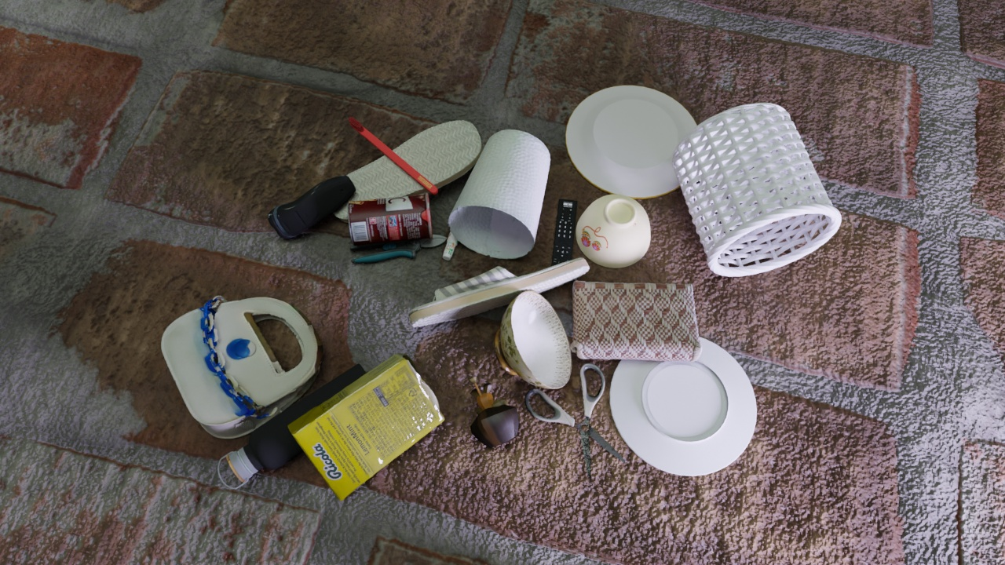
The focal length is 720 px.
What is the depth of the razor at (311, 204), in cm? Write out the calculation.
Edges: (274, 229), (354, 185)
Physical size parallel to the image plane: about 14.2 cm
Apparent size = sqrt((354 - 274)^2 + (229 - 185)^2) = 91 px
Depth = focal length * physical size / apparent size = 720 * 14.2 / 91 = 112.4 cm
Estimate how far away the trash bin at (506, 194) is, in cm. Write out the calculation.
Edges: (537, 137), (479, 253)
Physical size parallel to the image plane: about 19.9 cm
Apparent size = sqrt((537 - 479)^2 + (253 - 137)^2) = 130 px
Depth = focal length * physical size / apparent size = 720 * 19.9 / 130 = 110.2 cm
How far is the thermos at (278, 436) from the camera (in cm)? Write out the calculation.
Edges: (217, 476), (364, 373)
Physical size parallel to the image plane: about 24.4 cm
Apparent size = sqrt((364 - 217)^2 + (476 - 373)^2) = 179 px
Depth = focal length * physical size / apparent size = 720 * 24.4 / 179 = 98.1 cm
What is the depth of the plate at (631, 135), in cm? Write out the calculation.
Edges: (566, 128), (695, 128)
Physical size parallel to the image plane: about 21.6 cm
Apparent size = 695 - 566 = 129 px
Depth = focal length * physical size / apparent size = 720 * 21.6 / 129 = 120.6 cm
